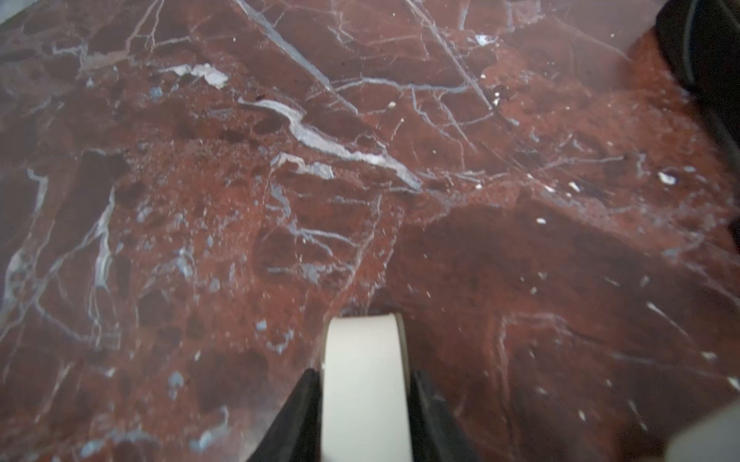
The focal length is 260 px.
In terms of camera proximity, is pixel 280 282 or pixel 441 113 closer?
pixel 280 282

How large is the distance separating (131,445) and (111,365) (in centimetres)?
3.2

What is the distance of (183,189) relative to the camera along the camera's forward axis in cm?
14.2

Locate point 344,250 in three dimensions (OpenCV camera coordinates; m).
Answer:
(-0.008, 0.008, 0.121)

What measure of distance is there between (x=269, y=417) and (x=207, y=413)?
24mm

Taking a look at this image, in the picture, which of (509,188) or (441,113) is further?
(441,113)

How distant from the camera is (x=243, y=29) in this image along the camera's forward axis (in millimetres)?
195

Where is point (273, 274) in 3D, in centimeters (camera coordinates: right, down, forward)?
(-4.0, 1.8, 11.9)

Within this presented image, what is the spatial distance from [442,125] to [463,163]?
26mm

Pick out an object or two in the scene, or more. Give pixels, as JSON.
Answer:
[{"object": "cream stapler", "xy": [363, 343]}]

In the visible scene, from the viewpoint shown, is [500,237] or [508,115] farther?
[508,115]

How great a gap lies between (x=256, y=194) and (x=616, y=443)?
0.172 metres

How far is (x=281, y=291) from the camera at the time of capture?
4.57 inches

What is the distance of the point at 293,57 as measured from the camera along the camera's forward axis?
17.8cm

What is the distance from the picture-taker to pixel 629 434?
88 millimetres

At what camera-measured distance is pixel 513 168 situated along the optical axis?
0.131 m

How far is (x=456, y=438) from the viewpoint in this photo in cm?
6.3

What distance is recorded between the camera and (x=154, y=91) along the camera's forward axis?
175mm
